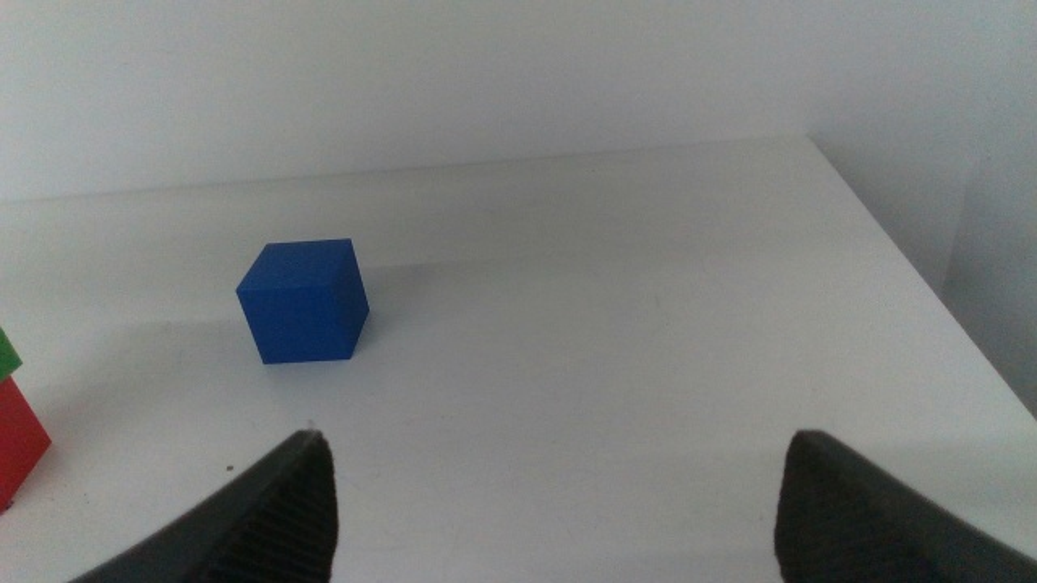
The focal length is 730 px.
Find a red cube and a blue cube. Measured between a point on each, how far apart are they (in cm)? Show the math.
Red cube: pixel (18, 438), depth ≈ 35.4 cm
Blue cube: pixel (303, 303), depth ≈ 39.5 cm
Offset across the image ≈ 14.1 cm
Depth offset = 39.5 − 35.4 = 4.1 cm
Straight-line distance = √(offset across the image² + depth offset²) = √(14.1² + 4.1²) = 14.7 cm
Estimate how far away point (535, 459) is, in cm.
33.8
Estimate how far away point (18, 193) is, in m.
0.688
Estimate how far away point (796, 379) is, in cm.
36.6
